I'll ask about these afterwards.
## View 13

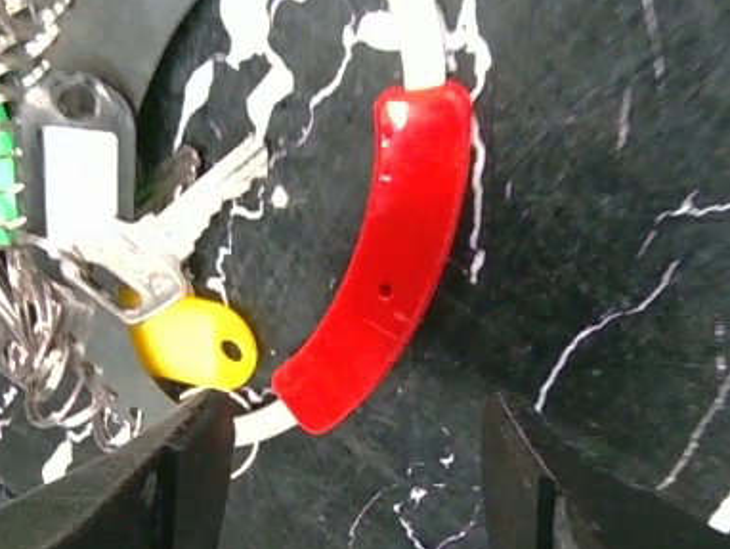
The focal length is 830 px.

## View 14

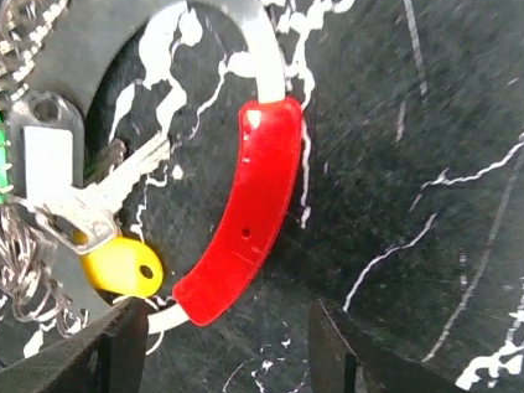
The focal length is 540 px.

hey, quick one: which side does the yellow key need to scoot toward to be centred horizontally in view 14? Right
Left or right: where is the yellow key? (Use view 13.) Left
